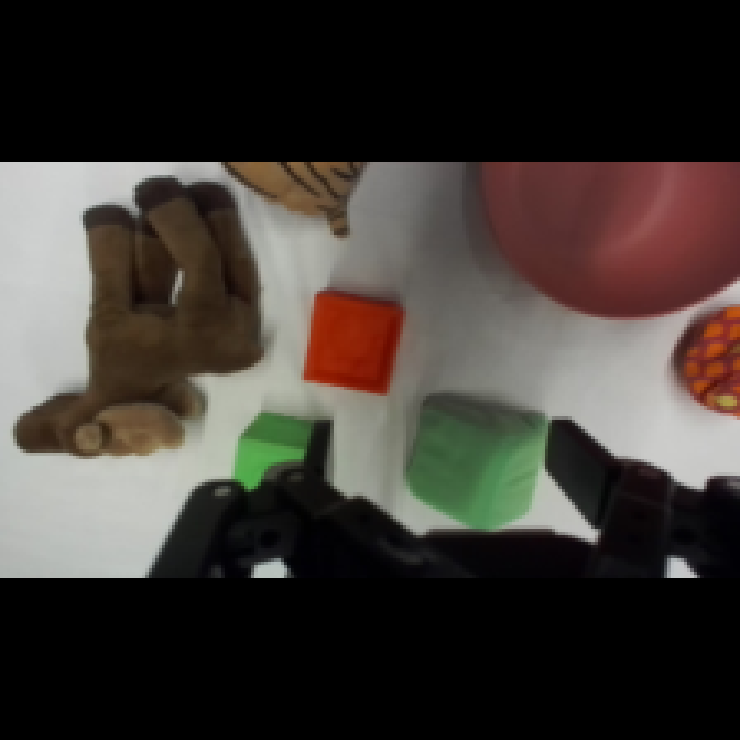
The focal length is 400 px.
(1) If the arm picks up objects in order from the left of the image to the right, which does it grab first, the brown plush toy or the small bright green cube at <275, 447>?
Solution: the brown plush toy
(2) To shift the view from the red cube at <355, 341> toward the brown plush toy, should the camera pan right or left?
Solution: left
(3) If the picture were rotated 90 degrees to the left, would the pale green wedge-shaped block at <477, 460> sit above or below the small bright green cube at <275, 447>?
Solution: above
